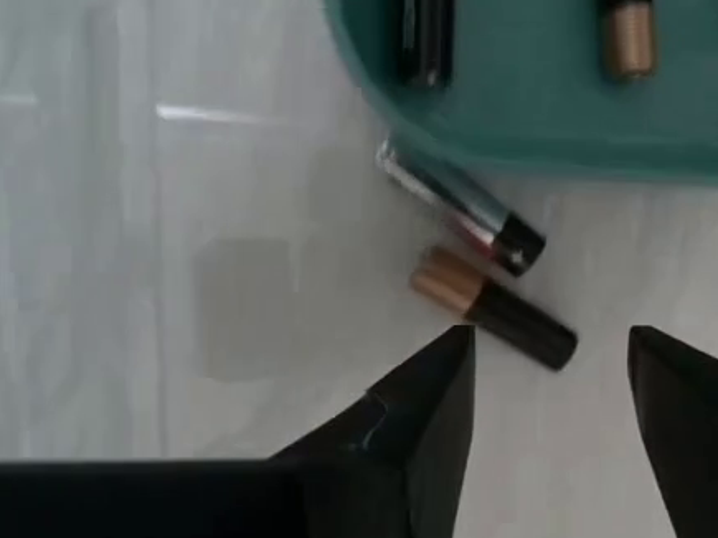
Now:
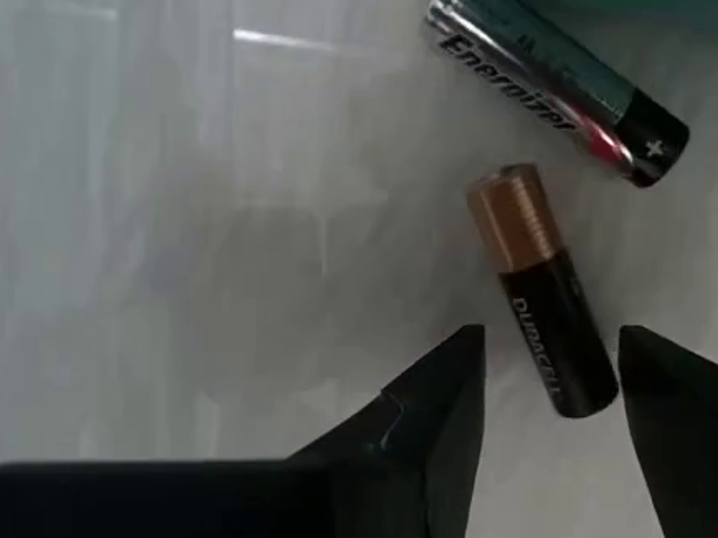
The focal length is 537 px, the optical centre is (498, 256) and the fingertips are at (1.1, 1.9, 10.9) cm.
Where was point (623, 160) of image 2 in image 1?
[502, 259]
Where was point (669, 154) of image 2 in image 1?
[532, 254]
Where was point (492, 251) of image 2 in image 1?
[439, 302]
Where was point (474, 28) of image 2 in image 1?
[404, 179]
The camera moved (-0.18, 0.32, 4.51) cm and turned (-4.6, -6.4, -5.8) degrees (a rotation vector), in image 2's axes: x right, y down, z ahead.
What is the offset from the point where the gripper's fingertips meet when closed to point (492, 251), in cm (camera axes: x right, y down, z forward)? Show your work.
Same point in image 1: (439, 302)
Lens distortion: small
Without the rotation = (439, 302) rotated by (4.6, 6.4, 5.8) degrees = (497, 256)
Disparity in x = 497 - 492 = 5 px, too small to triangulate
Depth by eye ≈ 9.9 cm
Right of the camera = (x - centre x) · depth / focal length = (492 - 498) · 9.9 / 537 = -0.1 cm
Down from the camera = (y - centre y) · depth / focal length = (251 - 256) · 9.9 / 537 = -0.1 cm
From the fingertips = (right, down, depth) - fingertips = (-0.1, -0.1, 9.9) - (1.1, 1.9, 10.9) = (-1.2, -2.0, -1.0) cm
Between the fingers? no
